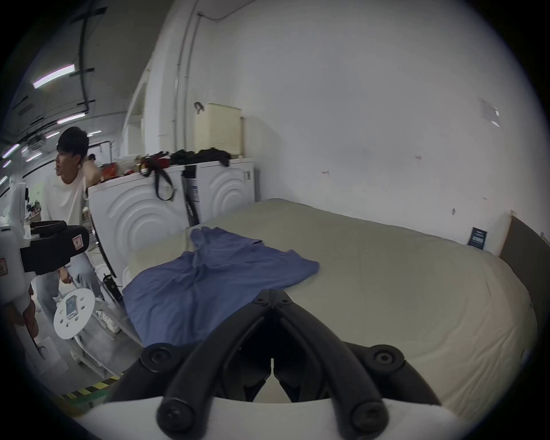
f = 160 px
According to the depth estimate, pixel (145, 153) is 176.3 cm from the camera.
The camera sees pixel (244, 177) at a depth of 126.0 cm.
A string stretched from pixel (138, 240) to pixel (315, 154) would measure 128.0 cm.
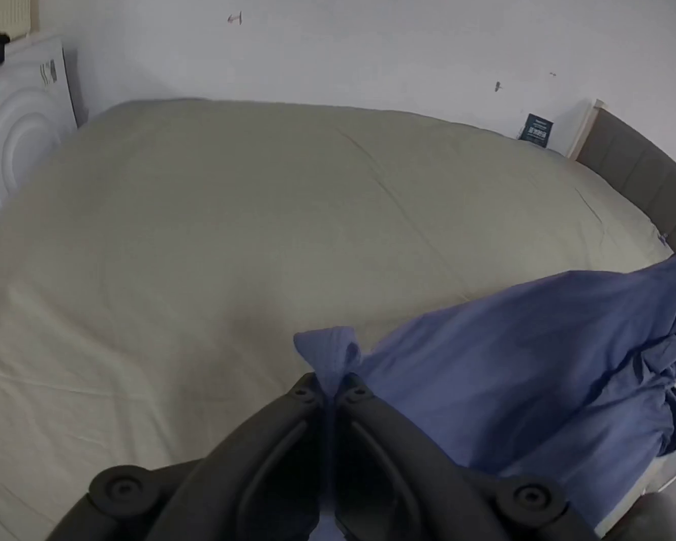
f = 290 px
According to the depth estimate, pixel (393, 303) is 32.8 cm from the camera.
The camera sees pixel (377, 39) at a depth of 72.9 cm.
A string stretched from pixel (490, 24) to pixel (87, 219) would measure 127.7 cm.
